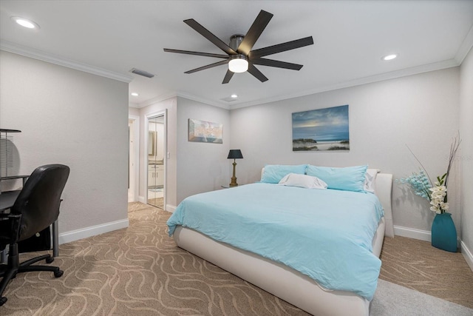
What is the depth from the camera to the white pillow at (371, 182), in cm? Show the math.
Edge pixels: (373, 168), (368, 191)
True size across the view: about 36.9 cm
Apparent size = sqrt((373 - 368)^2 + (191 - 168)^2) = 24 px
Focal length: about 200 px
Depth = focal length * true size / apparent size = 200 * 36.9 / 24 = 307.5 cm
